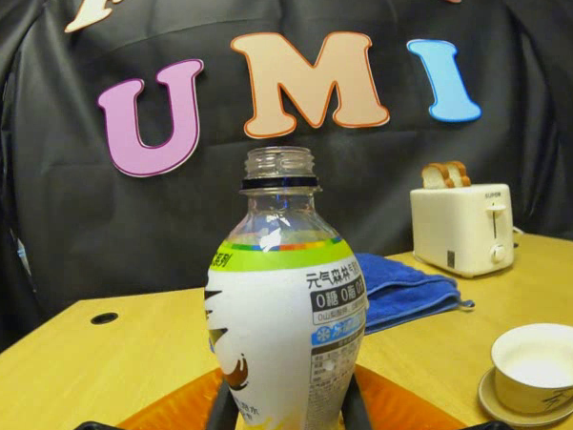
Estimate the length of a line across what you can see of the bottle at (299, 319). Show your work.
Real size ~ 5.2 cm
Opposite edges: (205, 308), (363, 328)
Apparent size = sqrt((363 - 205)**2 + (328 - 308)**2) = 159 px
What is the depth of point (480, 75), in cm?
64.9
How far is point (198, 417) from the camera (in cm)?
8.7
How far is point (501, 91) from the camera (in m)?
0.648
